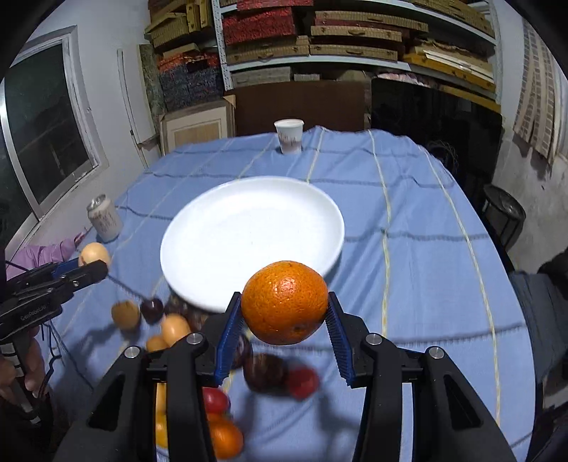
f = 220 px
(1) Judging by the image, how wide do you think the orange is? Tell me briefly.
Solution: Close to 44 millimeters.
(2) Say which is more distant from the camera: the blue checked cloth or the orange. Answer in a sentence.
Solution: The blue checked cloth is further.
(3) Camera distance of the paper cup? Answer in a sentence.
Solution: The camera is 501 millimeters from the paper cup.
